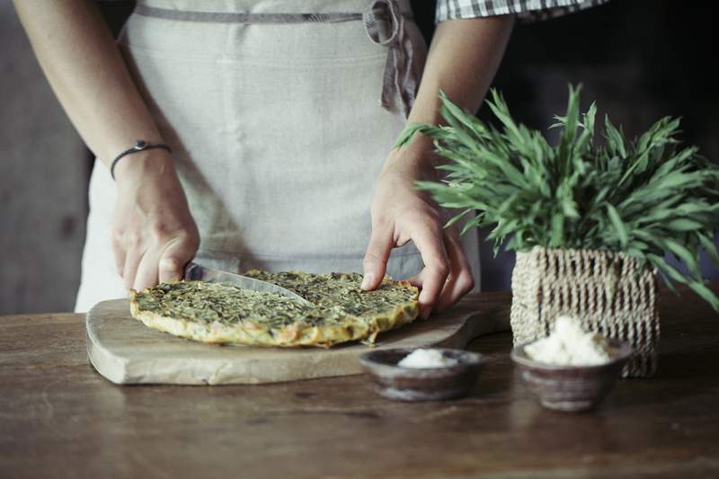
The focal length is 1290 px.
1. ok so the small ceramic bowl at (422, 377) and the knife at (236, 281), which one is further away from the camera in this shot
The knife
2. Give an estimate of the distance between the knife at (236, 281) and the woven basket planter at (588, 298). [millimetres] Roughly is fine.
380 millimetres
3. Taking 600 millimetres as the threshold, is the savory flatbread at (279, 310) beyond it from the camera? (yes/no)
Yes
